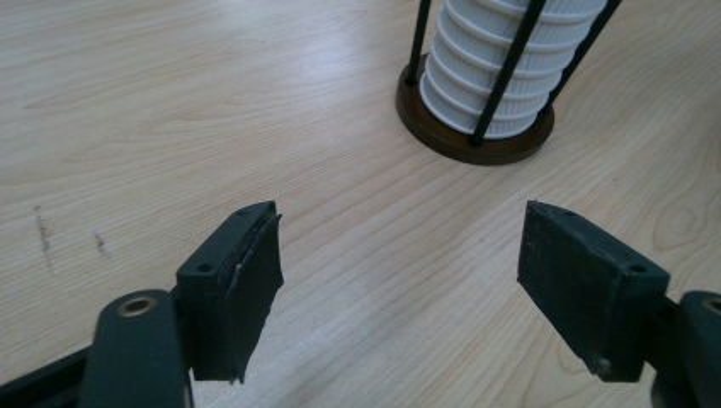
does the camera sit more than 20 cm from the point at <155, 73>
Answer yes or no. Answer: Yes
